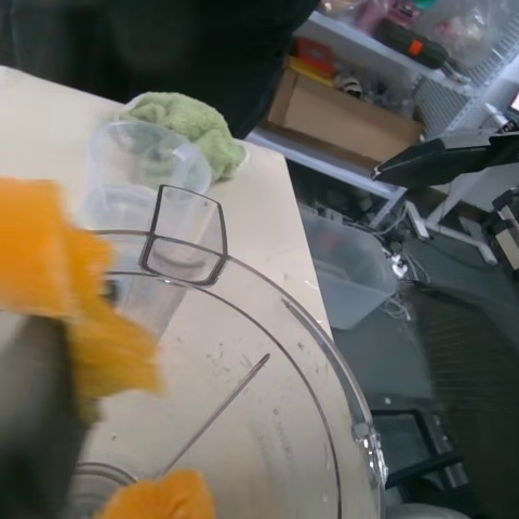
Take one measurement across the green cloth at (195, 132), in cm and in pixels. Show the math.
Real size ≈ 14.4 cm
Endpoints: (141, 96), (240, 162)
Apparent size = √((240 - 141)² + (162 - 96)²) = 119 px
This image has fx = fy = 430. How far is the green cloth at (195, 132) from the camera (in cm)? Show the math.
Distance from the camera = focal length × real size / apparent size = 430 × 14.4 / 119 = 52.0 cm
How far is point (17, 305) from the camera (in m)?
0.071
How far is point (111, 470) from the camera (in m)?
0.248
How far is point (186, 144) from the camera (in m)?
0.459
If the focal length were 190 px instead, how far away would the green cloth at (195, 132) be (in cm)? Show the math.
Distance from the camera = focal length × real size / apparent size = 190 × 14.4 / 119 = 23.0 cm
